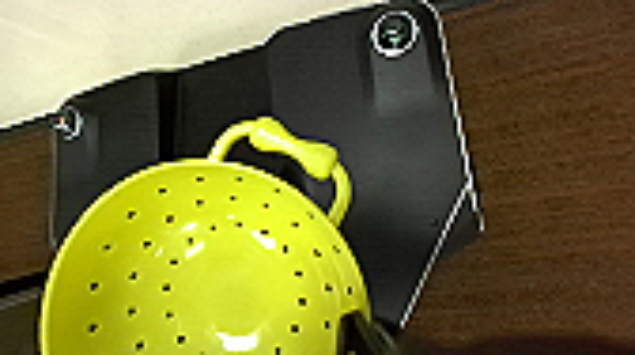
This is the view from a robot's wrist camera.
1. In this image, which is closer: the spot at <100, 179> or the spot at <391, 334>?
the spot at <391, 334>
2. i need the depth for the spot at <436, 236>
14.8 inches
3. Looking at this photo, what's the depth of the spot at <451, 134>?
15.3 inches
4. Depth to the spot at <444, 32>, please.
18.0 inches
